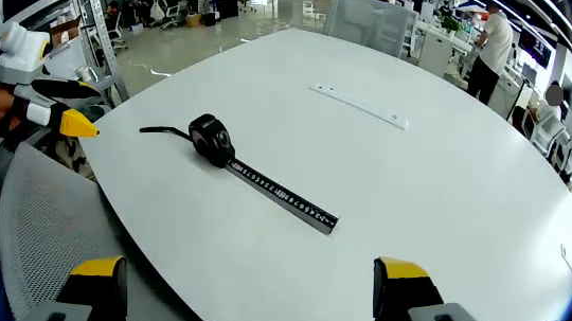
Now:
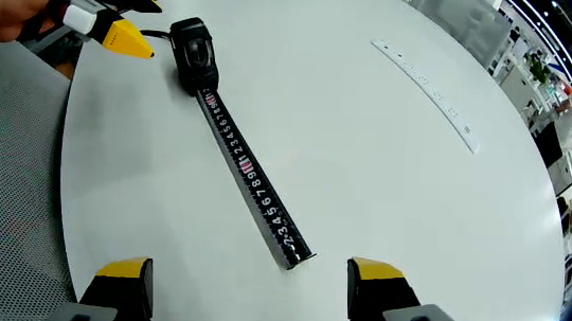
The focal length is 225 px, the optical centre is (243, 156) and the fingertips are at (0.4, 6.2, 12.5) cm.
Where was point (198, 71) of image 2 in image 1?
[223, 150]
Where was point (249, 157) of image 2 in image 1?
[280, 188]
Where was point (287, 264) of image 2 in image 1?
[329, 230]
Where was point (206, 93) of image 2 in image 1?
[230, 163]
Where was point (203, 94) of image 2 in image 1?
[230, 164]
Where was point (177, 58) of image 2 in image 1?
[199, 145]
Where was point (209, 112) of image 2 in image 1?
[240, 174]
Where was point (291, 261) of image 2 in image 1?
[330, 226]
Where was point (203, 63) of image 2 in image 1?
[226, 144]
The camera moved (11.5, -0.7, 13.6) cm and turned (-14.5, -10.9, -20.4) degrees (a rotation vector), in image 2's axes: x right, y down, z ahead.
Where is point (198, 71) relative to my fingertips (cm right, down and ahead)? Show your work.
Same point in image 1: (223, 150)
Lens distortion: small
Corrected for the turn = (223, 150) rotated by (14.5, 10.9, 20.4) degrees = (279, 93)
Disparity in x = 279 − 198 = 81 px
Pixels from centre = 279 − 243 = 36 px
Depth = (focal length × move right − pixels from centre × move ahead) / disparity = (225 × 11.5 − 36 × 13.6) / 81 = (2587.5 − 489.6) / 81 = 2097.9 / 81 = 25.9 cm
Right of the camera ≈ -5.5 cm
Down from the camera ≈ -10.4 cm
Offset = (right, down, depth) − fingertips = (-5.5, -10.4, 25.9) − (0.4, 6.2, 12.5) = (-5.9, -16.6, 13.4) cm
Between the fingers? no
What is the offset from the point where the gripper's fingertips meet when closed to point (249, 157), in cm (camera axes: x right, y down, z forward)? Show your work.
Same point in image 1: (280, 188)
Lens distortion: small
Corrected for the turn = (280, 188) rotated by (14.5, 10.9, 20.4) degrees = (321, 151)
Disparity in x = 321 − 249 = 72 px
Pixels from centre = 321 − 243 = 78 px
Depth = (focal length × move right − pixels from centre × move ahead) / disparity = (225 × 11.5 − 78 × 13.6) / 72 = (2587.5 − 1060.8) / 72 = 1526.7 / 72 = 21.2 cm
Right of the camera = (x − centre x) × depth / focal length = (249 − 243) × 21.2 / 225 = 0.6 cm
Down from the camera = (y − centre y) × depth / focal length = (157 − 156) × 21.2 / 225 = 0.1 cm
Offset = (right, down, depth) − fingertips = (0.6, 0.1, 21.2) − (0.4, 6.2, 12.5) = (0.2, -6.1, 8.7) cm
Between the fingers? no
